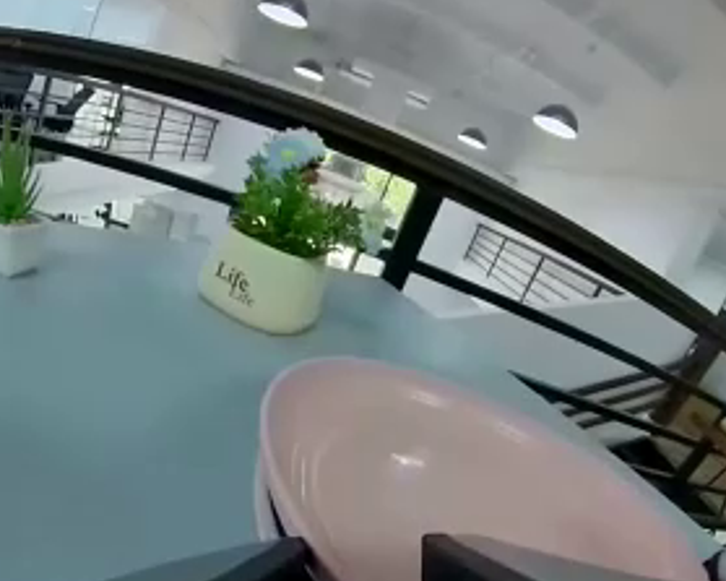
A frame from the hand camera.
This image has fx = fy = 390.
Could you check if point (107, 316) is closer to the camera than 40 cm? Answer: yep
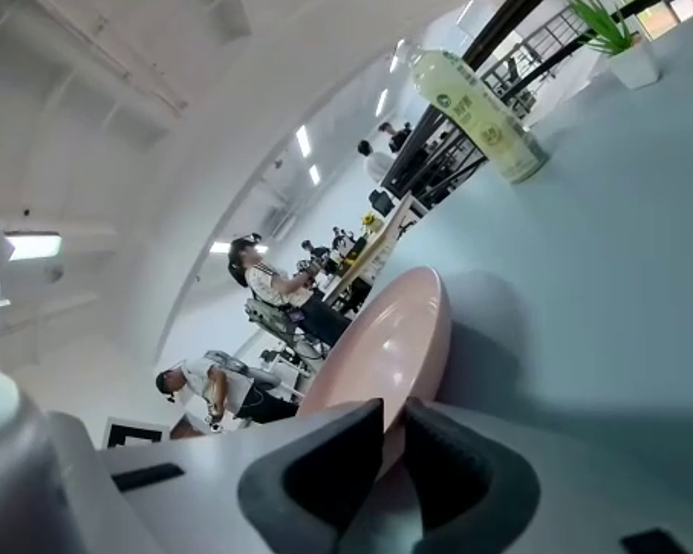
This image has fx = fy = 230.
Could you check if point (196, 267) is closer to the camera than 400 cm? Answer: yep
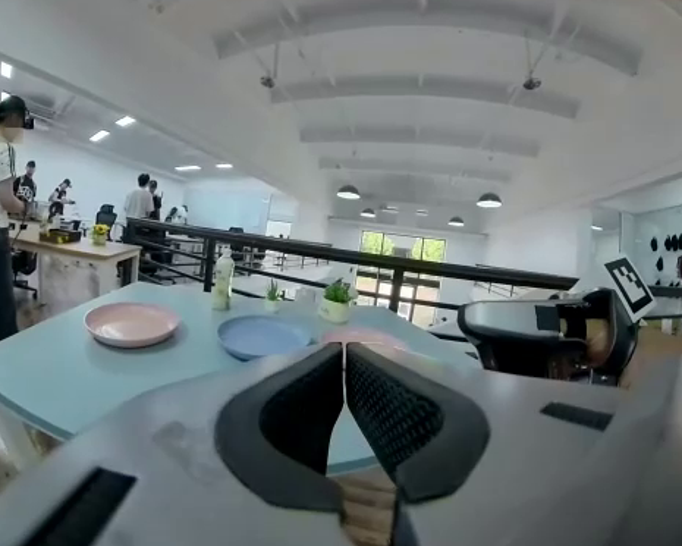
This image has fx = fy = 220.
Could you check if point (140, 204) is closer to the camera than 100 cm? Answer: nope
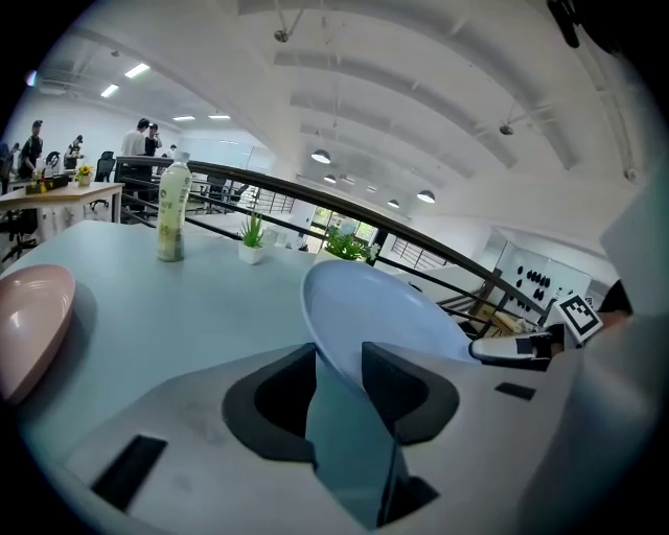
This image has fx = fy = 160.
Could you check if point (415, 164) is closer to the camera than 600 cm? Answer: yep
